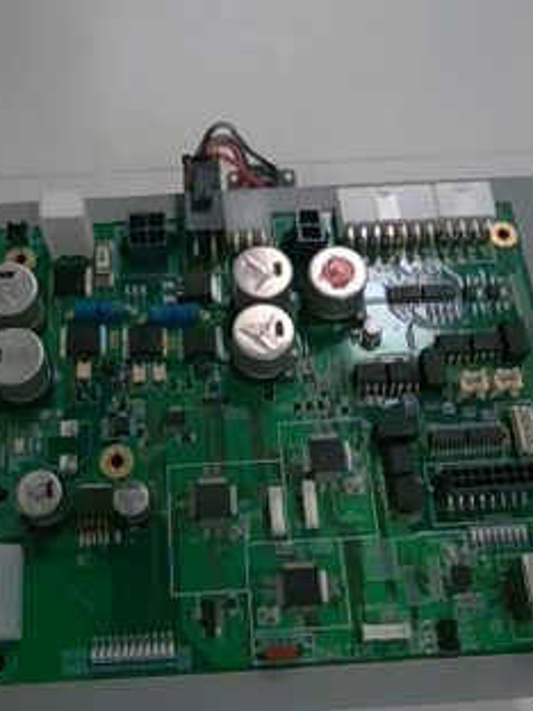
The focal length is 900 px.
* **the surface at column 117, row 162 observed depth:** 47.8 cm
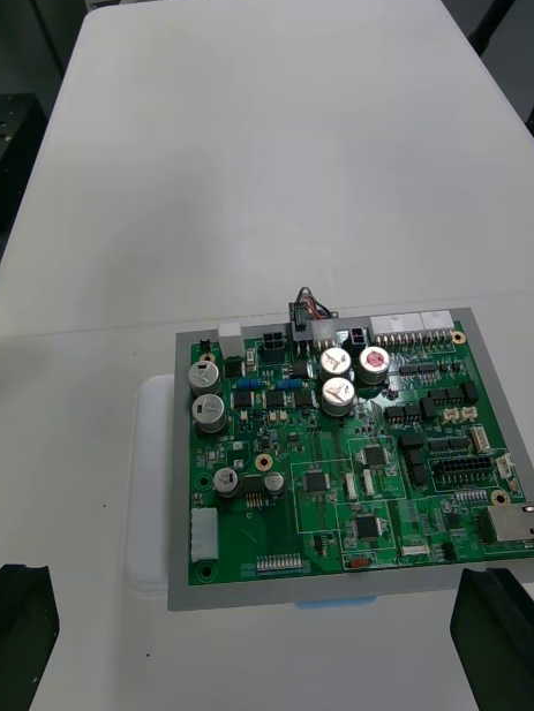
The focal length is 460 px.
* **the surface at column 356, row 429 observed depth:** 25.0 cm
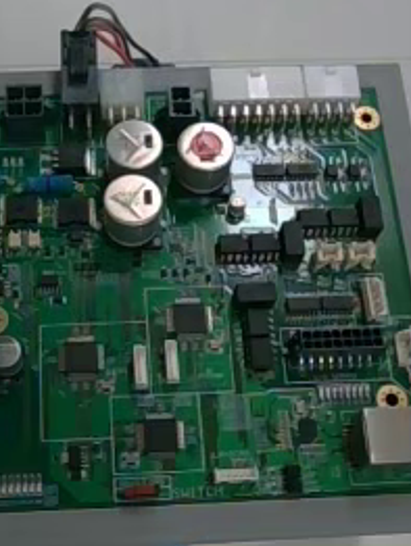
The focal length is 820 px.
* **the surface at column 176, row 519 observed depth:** 22.6 cm
